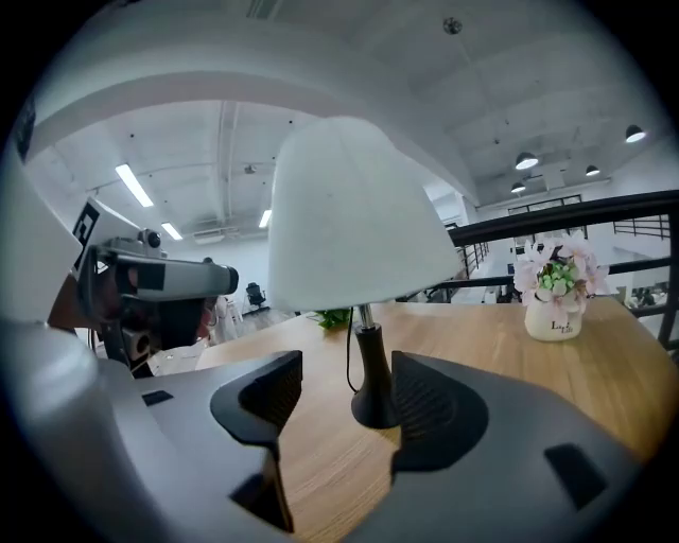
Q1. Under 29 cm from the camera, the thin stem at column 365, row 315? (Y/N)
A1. Y

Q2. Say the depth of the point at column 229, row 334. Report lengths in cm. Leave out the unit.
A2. 295.6

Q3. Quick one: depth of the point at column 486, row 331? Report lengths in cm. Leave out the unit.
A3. 29.8

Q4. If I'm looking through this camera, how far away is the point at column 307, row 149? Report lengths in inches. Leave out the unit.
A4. 4.9

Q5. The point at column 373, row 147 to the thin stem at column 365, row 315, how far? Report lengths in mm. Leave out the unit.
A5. 183

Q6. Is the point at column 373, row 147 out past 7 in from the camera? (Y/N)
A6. N

